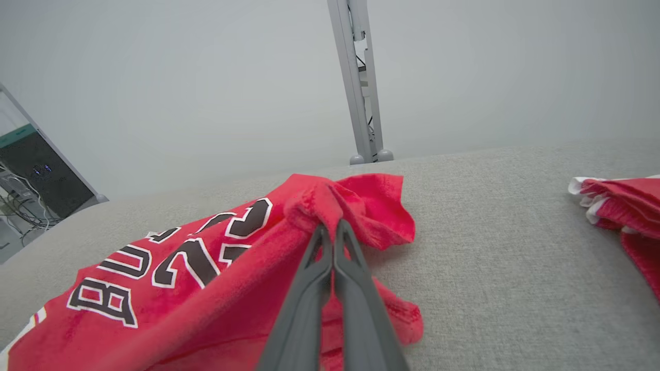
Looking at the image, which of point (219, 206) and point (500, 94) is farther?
point (500, 94)

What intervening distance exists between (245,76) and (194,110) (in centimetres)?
18.1

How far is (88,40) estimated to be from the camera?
0.58 meters

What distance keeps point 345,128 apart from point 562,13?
1.477 feet

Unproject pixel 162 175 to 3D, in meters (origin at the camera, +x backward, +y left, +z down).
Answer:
(-0.820, 0.538, -0.098)

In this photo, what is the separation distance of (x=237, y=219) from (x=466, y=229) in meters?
0.19

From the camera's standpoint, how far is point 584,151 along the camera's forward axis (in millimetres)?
284

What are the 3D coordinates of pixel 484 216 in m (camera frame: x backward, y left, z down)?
(-0.225, -0.139, 0.009)

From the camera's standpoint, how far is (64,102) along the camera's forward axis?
0.70 metres

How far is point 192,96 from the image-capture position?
2.091 ft

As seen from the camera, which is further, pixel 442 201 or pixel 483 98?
pixel 483 98

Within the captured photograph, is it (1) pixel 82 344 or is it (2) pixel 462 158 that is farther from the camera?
(2) pixel 462 158

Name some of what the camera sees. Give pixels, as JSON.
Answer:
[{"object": "garment", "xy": [206, 288]}, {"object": "cloth", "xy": [624, 211]}]

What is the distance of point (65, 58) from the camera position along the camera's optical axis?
61.7cm

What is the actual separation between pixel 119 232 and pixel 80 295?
211 millimetres

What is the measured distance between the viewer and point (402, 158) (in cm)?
65.9

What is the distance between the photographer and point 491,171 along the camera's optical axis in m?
0.28

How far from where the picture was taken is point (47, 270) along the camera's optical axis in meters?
0.33
